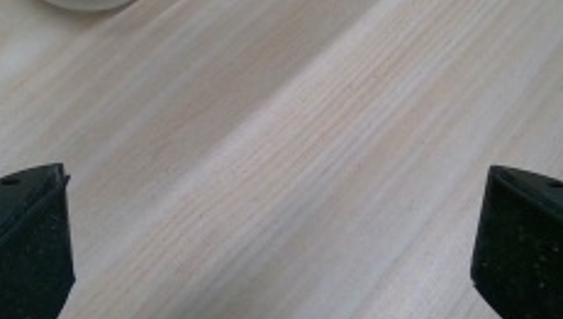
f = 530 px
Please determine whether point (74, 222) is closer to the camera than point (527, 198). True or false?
False
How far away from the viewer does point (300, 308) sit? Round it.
15 centimeters
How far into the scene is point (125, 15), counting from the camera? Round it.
17 centimeters
